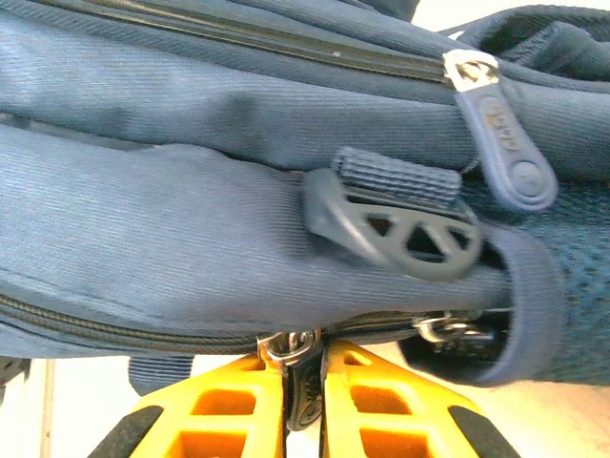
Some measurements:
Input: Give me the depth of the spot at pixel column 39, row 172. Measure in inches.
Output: 3.0 inches.
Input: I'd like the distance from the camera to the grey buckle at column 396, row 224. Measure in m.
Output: Somewhere near 0.073 metres.
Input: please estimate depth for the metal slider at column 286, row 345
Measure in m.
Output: It's roughly 0.086 metres from the lens.
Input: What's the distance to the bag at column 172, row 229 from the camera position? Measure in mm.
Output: Roughly 72 millimetres from the viewpoint.
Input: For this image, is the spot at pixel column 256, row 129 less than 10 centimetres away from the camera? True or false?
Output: True.
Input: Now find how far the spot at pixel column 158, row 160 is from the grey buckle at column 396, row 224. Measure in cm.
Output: Roughly 5.1 centimetres.
